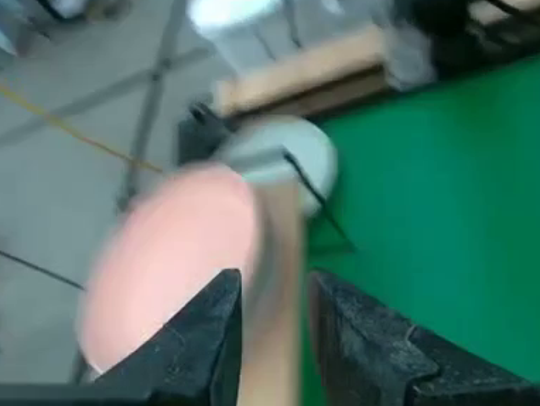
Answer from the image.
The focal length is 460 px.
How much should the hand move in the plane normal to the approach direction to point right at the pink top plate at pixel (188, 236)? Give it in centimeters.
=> left by 5 centimeters, down by 9 centimeters
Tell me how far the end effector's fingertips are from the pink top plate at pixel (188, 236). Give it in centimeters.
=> 28 centimeters
